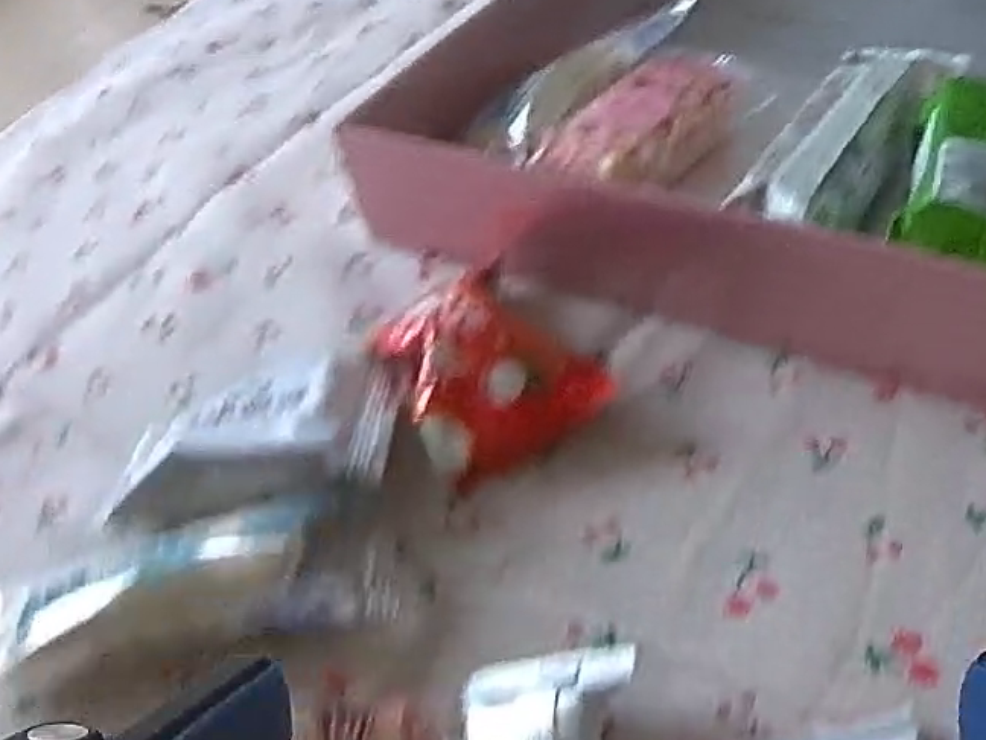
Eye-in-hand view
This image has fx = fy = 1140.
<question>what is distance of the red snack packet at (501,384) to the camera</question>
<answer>~29.9 cm.</answer>
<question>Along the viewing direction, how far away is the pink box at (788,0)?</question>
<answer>~45.4 cm.</answer>
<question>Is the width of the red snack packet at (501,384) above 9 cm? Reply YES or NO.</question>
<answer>NO.</answer>
